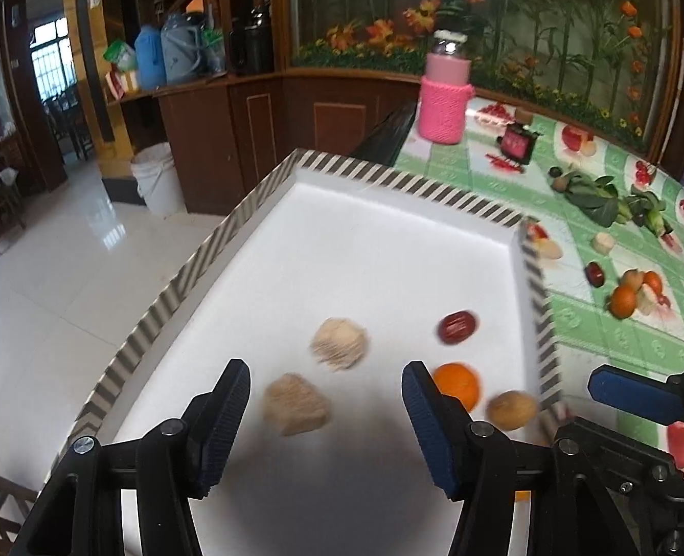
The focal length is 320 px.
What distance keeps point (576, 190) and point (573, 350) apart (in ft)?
1.011

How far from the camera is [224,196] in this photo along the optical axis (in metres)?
1.496

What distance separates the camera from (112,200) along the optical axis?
177.5cm

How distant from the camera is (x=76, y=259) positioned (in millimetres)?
1364

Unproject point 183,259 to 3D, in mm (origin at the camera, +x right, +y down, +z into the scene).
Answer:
(-755, -97, 1371)

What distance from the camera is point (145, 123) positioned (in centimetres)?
146.9

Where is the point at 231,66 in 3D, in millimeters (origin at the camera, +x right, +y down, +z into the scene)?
(-473, -948, 1107)

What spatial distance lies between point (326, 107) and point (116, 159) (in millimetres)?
1399

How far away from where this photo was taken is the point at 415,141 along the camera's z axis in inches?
18.04

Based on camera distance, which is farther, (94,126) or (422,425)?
(94,126)

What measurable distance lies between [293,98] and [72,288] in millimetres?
1463

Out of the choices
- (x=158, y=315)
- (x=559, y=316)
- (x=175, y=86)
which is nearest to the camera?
(x=158, y=315)

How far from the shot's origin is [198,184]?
147.5 centimetres

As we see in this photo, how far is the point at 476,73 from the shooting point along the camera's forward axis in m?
1.037

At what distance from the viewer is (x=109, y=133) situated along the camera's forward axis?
140.9cm

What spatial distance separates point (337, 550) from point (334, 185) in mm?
283

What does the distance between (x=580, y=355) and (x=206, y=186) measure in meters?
1.653

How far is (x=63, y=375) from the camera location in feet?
2.859

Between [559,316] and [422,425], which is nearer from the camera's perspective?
[422,425]

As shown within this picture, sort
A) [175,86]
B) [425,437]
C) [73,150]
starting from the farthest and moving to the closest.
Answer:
[73,150] > [175,86] > [425,437]

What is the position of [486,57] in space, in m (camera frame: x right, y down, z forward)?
(0.616, -0.929, 0.981)

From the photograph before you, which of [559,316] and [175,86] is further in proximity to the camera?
[175,86]

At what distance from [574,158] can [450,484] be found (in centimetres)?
69.2
